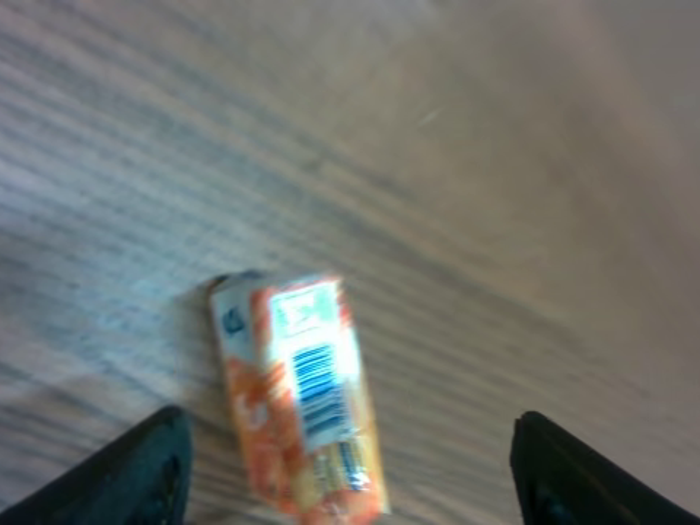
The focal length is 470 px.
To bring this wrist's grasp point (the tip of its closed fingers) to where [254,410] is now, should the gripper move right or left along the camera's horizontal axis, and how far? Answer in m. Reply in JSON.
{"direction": "left", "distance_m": 0.029}

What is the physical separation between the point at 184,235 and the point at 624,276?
0.328 metres

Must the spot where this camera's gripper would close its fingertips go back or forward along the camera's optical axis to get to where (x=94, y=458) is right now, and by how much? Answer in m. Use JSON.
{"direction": "back", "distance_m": 0.024}

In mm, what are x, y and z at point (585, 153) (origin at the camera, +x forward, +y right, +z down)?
(341, 172, -79)

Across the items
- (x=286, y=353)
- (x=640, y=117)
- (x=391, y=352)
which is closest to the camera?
(x=286, y=353)

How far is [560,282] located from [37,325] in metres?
0.281

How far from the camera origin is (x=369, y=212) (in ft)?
0.708

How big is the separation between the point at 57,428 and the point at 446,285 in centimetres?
17.3

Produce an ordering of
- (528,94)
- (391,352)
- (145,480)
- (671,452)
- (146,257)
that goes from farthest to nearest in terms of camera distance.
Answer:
1. (671,452)
2. (528,94)
3. (391,352)
4. (146,257)
5. (145,480)

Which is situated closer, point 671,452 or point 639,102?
point 671,452

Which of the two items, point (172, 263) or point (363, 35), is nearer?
point (172, 263)

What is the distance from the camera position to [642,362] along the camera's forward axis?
1.175 feet

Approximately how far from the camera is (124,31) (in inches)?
6.33

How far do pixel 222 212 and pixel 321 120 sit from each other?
0.208ft

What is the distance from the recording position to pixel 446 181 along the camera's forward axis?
9.78 inches

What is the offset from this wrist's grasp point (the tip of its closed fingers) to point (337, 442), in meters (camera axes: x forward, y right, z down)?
(0.034, -0.004, 0.015)

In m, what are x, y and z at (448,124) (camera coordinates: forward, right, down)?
(0.254, 0.053, -0.074)

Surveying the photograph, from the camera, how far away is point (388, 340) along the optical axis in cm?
21.4

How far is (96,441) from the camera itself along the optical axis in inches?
5.65

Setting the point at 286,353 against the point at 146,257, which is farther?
the point at 146,257

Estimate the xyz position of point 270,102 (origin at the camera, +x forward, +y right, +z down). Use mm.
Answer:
(191, -32, -65)

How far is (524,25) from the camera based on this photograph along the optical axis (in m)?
0.311

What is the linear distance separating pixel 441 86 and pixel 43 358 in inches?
8.62

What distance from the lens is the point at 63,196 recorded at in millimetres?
145

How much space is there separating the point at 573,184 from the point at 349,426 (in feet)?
0.883

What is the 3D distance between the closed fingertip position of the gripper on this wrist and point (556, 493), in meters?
0.038

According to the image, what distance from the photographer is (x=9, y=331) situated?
0.134 metres
